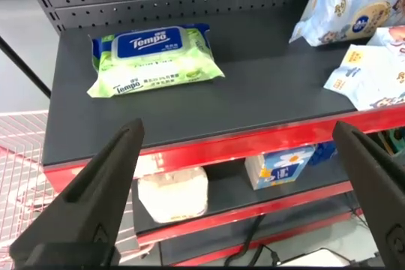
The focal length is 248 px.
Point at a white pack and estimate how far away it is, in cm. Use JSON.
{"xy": [173, 195], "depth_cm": 58.0}
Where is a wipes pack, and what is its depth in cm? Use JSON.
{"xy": [154, 60], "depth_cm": 36.0}
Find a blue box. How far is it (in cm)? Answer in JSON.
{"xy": [282, 166], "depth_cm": 64.1}
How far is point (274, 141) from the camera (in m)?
0.375
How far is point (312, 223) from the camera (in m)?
1.105
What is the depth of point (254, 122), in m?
0.370
